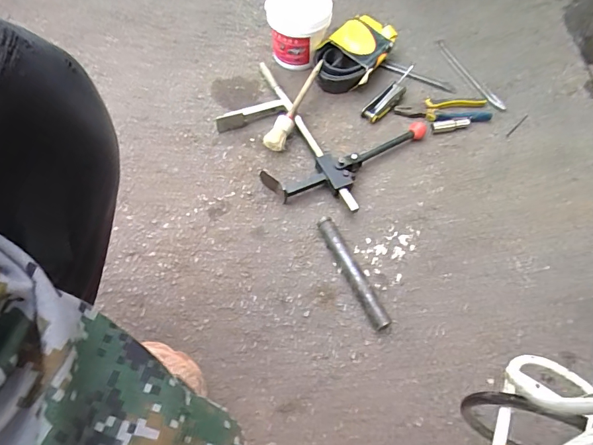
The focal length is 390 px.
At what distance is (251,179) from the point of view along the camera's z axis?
0.723m

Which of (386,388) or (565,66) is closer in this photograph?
(386,388)

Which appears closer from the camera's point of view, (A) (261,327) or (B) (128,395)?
(B) (128,395)

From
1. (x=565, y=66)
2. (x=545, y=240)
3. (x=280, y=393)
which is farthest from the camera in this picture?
(x=565, y=66)

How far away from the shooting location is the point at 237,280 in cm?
63.5

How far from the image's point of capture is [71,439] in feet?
0.608

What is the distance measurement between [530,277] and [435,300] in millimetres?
168

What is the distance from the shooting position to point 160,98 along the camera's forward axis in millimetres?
803

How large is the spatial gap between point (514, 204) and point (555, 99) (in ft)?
0.969

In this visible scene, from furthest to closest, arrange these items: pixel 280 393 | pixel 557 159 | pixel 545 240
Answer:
pixel 557 159 → pixel 545 240 → pixel 280 393

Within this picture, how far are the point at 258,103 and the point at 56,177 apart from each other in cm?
61.2

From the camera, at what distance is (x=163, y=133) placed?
760 mm

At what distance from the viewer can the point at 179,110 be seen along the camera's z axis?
2.573ft

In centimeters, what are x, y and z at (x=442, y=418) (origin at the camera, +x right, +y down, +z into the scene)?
(20.4, 27.4, 55.3)

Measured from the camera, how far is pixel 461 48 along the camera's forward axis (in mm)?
903

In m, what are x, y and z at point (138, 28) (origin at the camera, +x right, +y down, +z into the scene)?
(-0.355, -0.435, 0.873)

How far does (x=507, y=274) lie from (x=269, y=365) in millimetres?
415

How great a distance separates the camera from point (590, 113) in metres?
0.820

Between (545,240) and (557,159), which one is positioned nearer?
(545,240)

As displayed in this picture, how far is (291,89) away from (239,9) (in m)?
0.255

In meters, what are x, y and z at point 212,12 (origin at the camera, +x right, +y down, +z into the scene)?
(-0.197, -0.491, 0.916)

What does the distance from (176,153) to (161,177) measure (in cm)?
5.8

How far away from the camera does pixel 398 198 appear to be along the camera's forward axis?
72.1 cm
